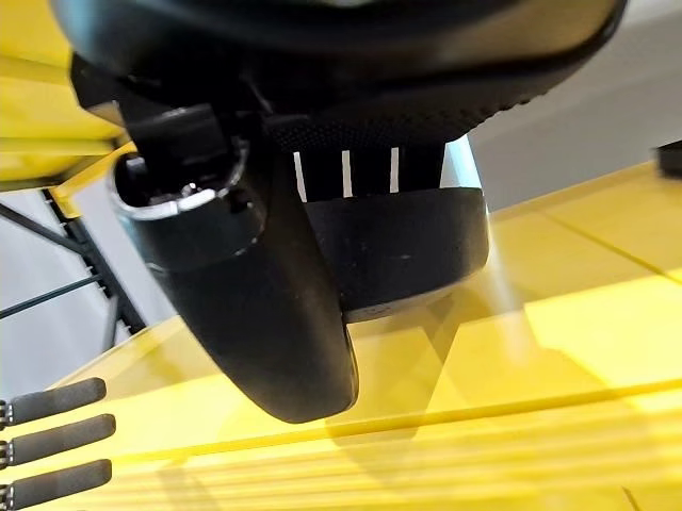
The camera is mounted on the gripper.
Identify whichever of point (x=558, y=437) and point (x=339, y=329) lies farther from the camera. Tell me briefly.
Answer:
Farther: point (x=558, y=437)
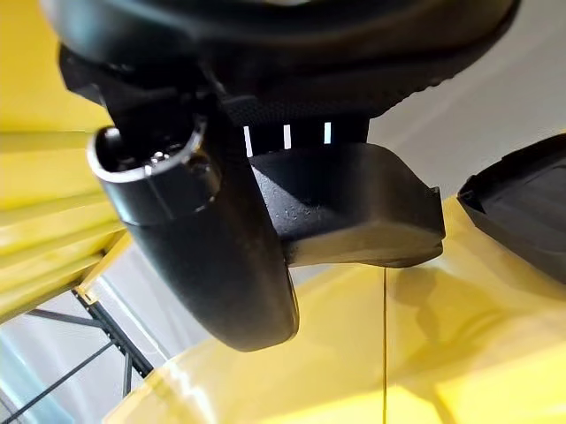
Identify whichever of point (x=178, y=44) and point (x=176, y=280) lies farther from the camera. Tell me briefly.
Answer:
Farther: point (x=176, y=280)
